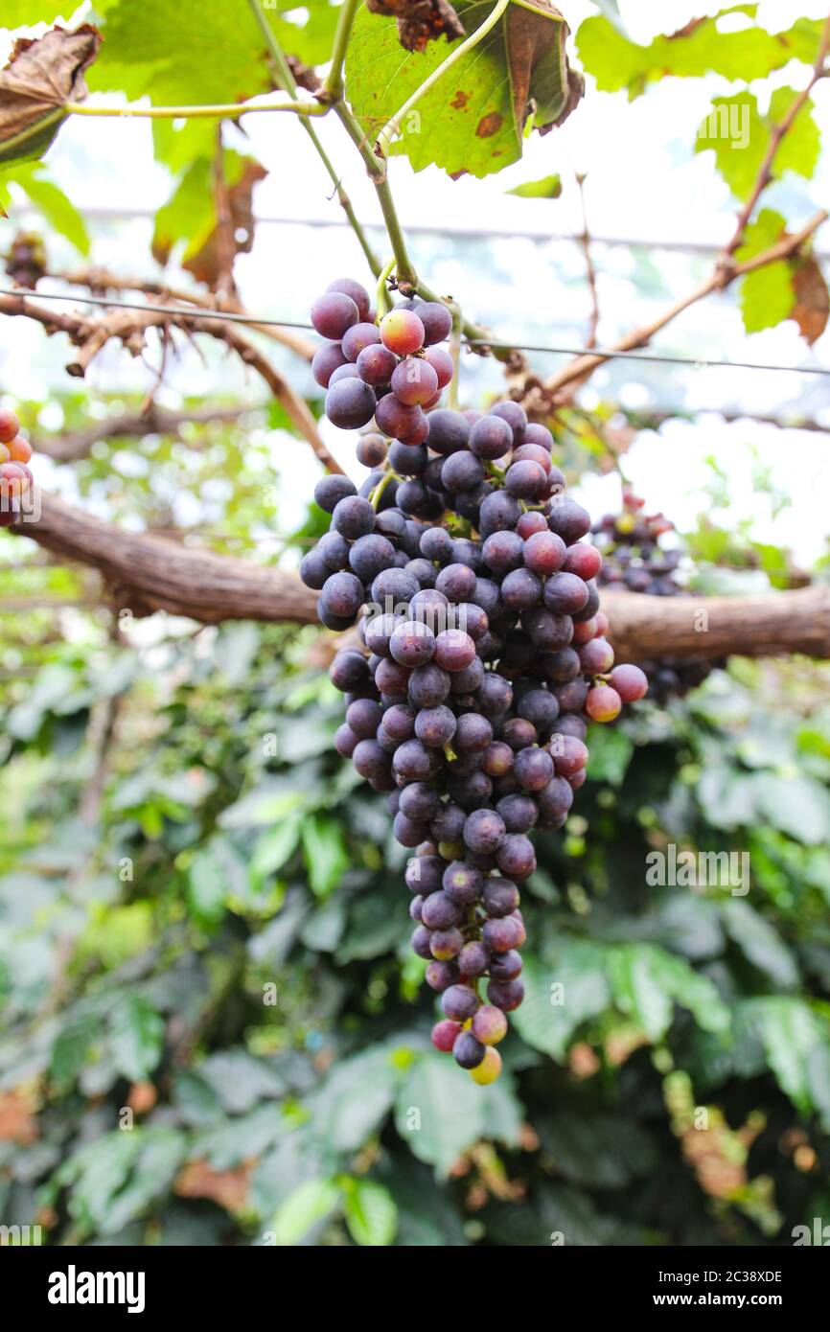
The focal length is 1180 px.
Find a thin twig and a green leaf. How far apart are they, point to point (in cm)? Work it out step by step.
Thin twig: at (589, 268), depth ≈ 55.5 cm
Green leaf: at (689, 52), depth ≈ 57.6 cm
Difference across the image ≈ 12.4 cm
Depth difference = 57.6 - 55.5 = 2.1 cm
Distance = √(difference across the image² + depth difference²) = √(12.4² + 2.1²) = 12.6 cm
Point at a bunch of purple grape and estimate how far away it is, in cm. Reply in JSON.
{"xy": [468, 675], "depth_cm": 35.6}
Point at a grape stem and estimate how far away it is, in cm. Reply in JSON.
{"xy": [196, 109], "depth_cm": 34.8}
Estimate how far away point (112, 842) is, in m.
0.830
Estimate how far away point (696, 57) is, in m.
0.578
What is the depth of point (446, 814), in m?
0.369
